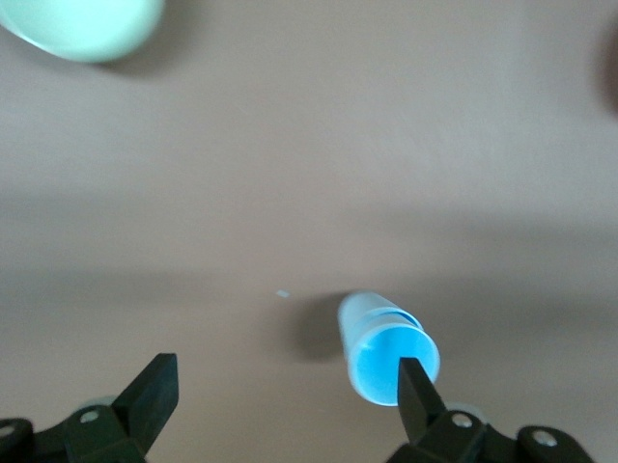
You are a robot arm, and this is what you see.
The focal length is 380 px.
the point at [27, 251] range from camera (millimeters):
370
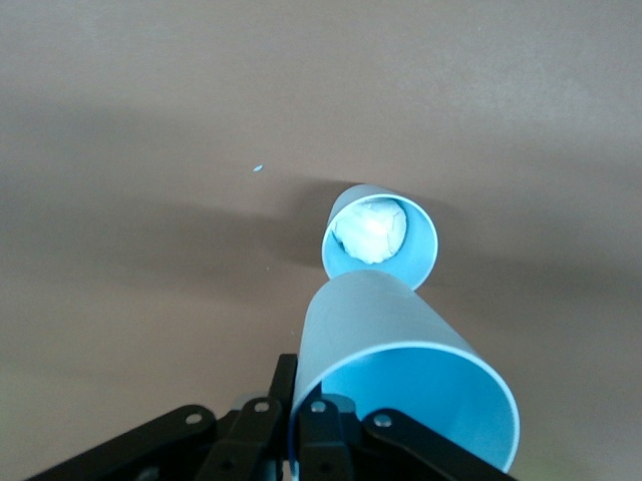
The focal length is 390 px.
the point at [336, 432] range from camera (millimeters):
104
